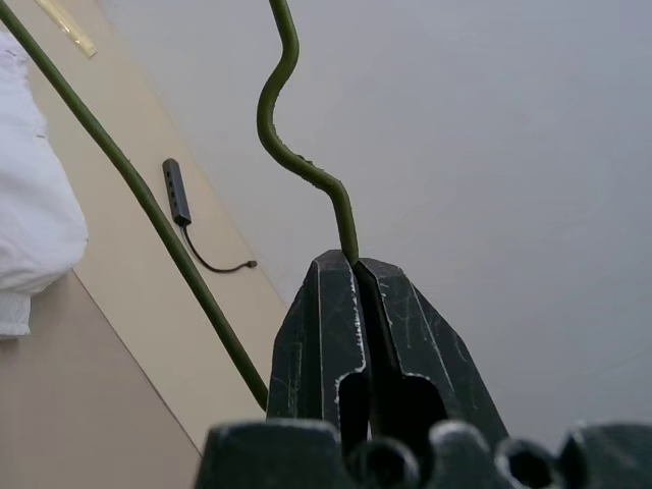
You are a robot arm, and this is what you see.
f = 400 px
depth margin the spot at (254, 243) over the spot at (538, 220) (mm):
100
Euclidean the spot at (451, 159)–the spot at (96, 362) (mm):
497
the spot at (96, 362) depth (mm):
296
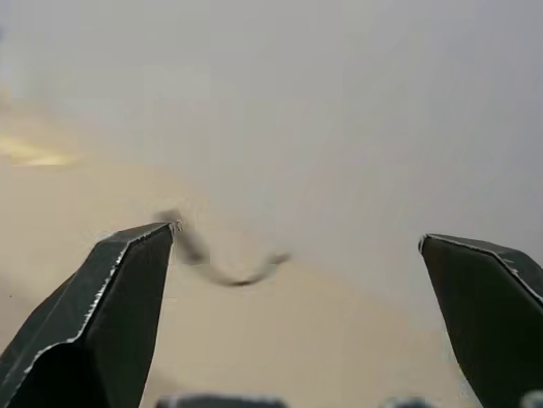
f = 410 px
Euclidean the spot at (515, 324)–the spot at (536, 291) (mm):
7
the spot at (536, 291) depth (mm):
66
